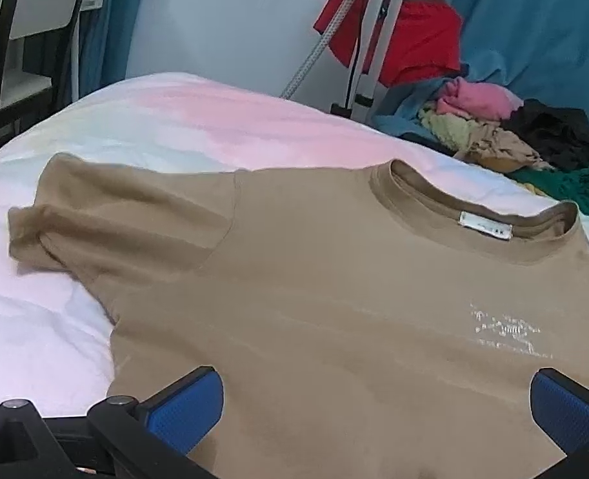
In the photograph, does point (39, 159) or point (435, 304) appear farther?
point (39, 159)

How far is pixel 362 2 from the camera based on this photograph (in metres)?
1.103

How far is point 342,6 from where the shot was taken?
3.578ft

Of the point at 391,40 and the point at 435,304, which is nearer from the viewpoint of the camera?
the point at 435,304

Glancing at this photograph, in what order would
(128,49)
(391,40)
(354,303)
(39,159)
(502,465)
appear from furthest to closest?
(128,49) > (391,40) > (39,159) > (354,303) > (502,465)

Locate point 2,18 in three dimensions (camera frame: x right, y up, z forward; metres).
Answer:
(-0.733, 0.523, 0.907)

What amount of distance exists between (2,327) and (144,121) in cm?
30.5

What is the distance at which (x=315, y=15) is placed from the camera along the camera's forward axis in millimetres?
1519

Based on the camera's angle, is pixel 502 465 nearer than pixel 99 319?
Yes

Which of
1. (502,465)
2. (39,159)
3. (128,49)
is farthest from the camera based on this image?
(128,49)

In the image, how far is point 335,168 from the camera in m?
0.479

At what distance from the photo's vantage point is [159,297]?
0.915 feet

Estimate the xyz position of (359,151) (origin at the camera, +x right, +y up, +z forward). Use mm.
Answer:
(73, 101, 540)

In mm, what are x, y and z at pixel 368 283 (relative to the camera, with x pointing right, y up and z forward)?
(52, -31, 336)

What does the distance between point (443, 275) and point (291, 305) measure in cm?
13.5

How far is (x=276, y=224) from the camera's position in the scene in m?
0.368

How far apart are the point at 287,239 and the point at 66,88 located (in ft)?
5.034

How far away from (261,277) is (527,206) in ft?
1.289

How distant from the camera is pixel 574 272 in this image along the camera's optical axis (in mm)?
393

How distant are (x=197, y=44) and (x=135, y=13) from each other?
0.290 m

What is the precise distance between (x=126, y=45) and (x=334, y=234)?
1616 mm

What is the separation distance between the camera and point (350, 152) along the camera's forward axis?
53.0cm

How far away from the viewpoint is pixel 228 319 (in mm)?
276
